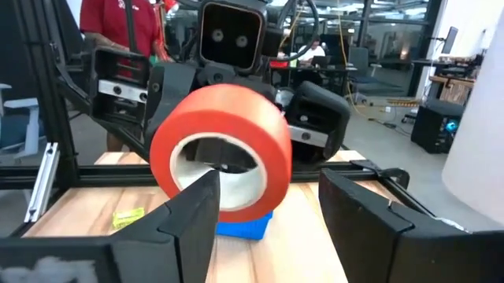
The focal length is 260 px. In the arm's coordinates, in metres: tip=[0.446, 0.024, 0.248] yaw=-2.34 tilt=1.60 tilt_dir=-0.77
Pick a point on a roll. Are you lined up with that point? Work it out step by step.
Roll: pixel (224, 149)
Spot straight below the gripper: (275, 183)
Offset right in the picture ~ -0.022 m
Offset up in the picture ~ 0.012 m
Picture right, in the arm's axes = (cos(yaw), sin(yaw)) = (cos(-2.34), sin(-2.34)) = (-0.696, -0.718)
Picture up, in the arm's axes = (-sin(yaw), cos(yaw)) = (0.718, -0.696)
Move = offset right * picture right + offset up * picture up = -0.022 * (-0.696, -0.718) + 0.012 * (0.718, -0.696) = (0.024, 0.007) m
Target = tip + move = (0.446, 0.024) + (0.024, 0.007) = (0.470, 0.031) m
Distance to move = sqrt(0.024**2 + 0.007**2) = 0.025 m
Lined up (within 0.02 m)? 0.025 >= 0.02, so no
